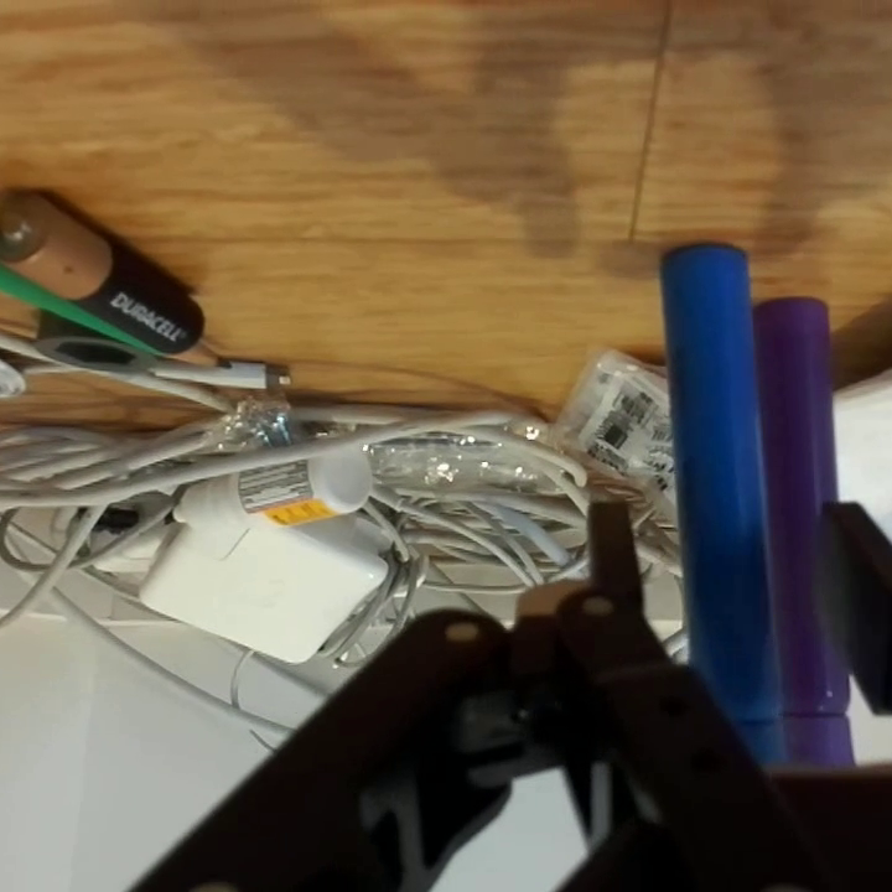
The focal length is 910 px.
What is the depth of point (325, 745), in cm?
9.6
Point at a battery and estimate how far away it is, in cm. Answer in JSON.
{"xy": [97, 271], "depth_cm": 17.1}
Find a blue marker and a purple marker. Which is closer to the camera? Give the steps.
Blue marker: at (714, 470), depth ≈ 17.1 cm
Purple marker: at (802, 494), depth ≈ 19.9 cm
Comparison: 17.1 < 19.9
Closer: blue marker
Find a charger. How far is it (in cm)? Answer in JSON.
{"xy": [271, 582], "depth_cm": 33.3}
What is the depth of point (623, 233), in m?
0.174
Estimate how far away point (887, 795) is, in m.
0.091
